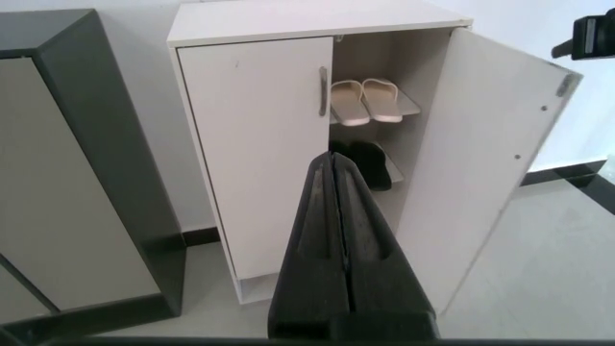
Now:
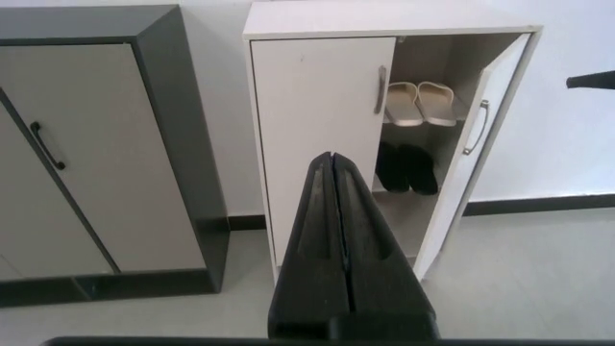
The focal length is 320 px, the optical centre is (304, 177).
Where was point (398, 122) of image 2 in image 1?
[345, 122]
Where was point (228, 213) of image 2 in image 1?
[182, 229]
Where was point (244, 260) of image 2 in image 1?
[203, 277]
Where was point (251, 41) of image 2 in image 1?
[177, 49]
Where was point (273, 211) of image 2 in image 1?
[224, 222]
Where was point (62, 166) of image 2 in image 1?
out of view
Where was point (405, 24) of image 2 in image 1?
[340, 23]
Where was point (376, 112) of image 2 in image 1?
[321, 115]
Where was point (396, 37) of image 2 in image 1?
[333, 37]
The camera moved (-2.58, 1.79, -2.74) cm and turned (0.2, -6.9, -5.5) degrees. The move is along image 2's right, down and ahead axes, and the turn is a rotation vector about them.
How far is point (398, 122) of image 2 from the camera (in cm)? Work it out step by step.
Match in image 1: (345, 122)
Lens distortion: small
Without the rotation = (345, 122) rotated by (-0.2, 6.9, 5.5) degrees = (390, 128)
Parallax in x = 390 - 398 = -8 px, too small to triangulate
Estimated depth ~ 70.6 cm
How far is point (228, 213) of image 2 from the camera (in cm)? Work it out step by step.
Match in image 1: (182, 229)
Lens distortion: small
Without the rotation = (182, 229) rotated by (-0.2, 6.9, 5.5) degrees = (220, 218)
Parallax in x = 220 - 228 = -8 px, too small to triangulate
Estimated depth ~ 119.5 cm
